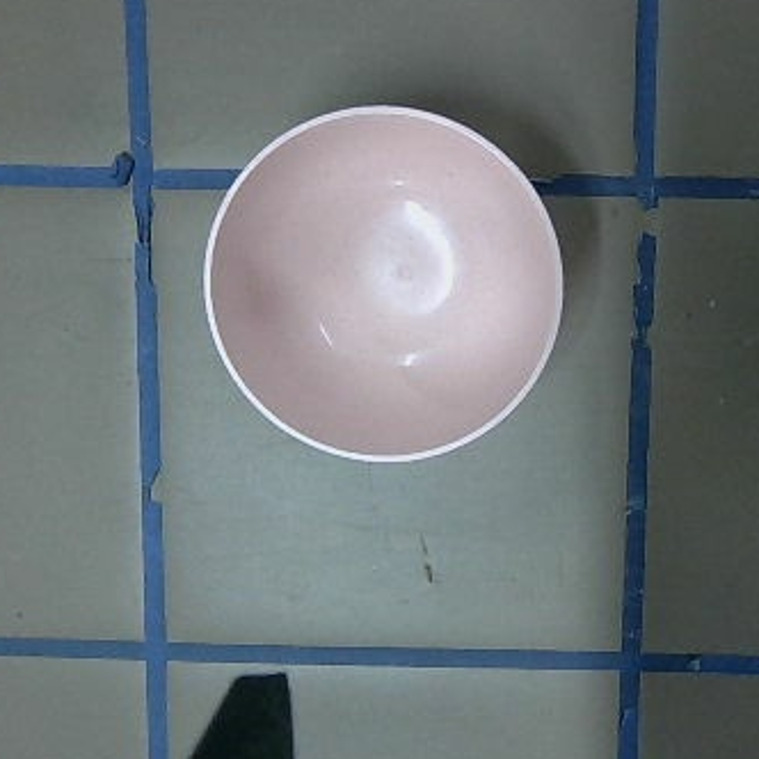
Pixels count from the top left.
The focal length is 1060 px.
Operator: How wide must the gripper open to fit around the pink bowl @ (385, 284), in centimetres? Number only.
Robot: 14.8
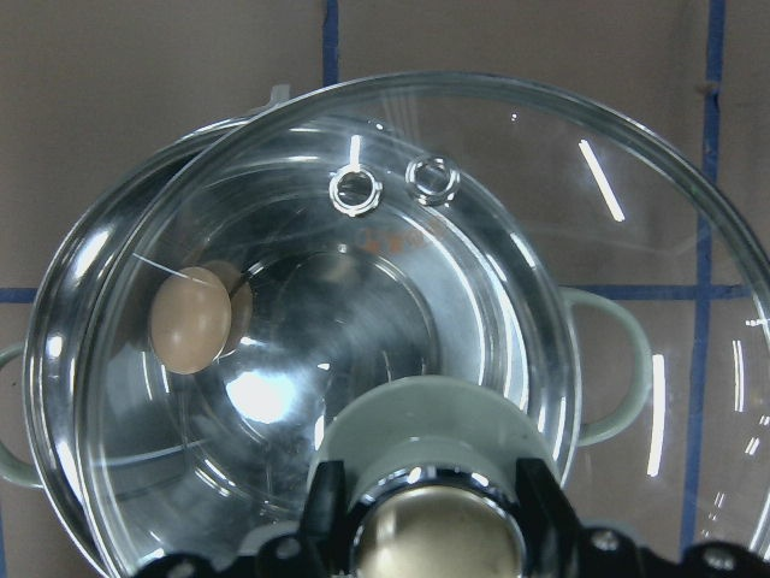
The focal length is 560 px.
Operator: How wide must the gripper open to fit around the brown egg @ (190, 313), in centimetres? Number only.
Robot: 3.3
